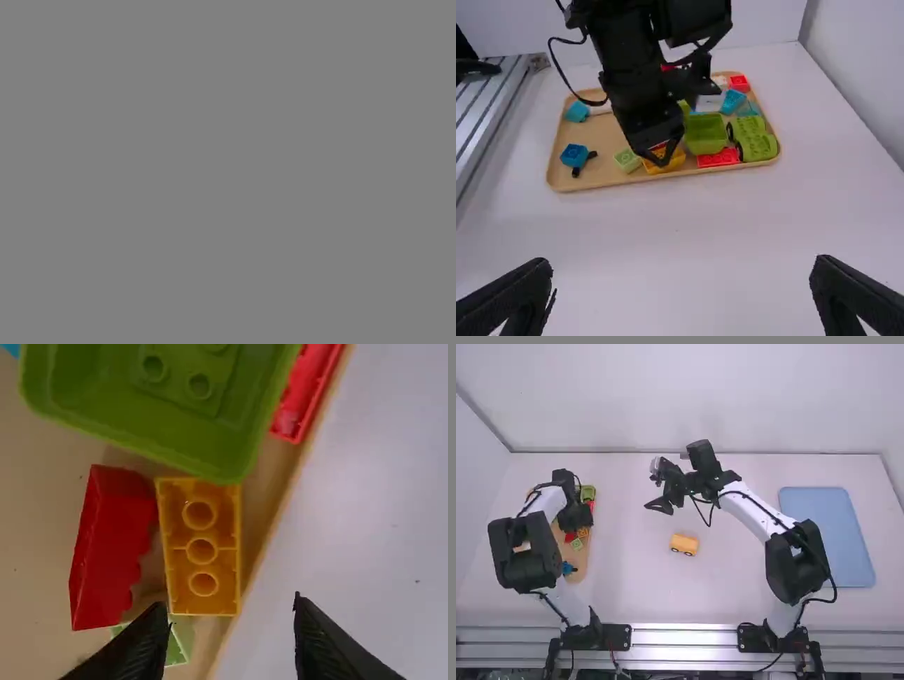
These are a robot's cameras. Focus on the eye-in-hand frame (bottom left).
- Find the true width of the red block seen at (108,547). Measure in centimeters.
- I'd put it at 2.7 centimeters.
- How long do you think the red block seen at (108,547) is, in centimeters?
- About 7.0 centimeters, I think.
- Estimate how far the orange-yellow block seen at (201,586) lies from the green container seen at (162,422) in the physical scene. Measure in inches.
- It comes to 2.8 inches.
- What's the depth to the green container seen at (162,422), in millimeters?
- It's about 86 millimeters away.
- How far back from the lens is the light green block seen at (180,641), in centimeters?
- 13.1 centimeters, roughly.
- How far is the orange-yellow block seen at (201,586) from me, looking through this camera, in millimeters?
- I'd say 122 millimeters.
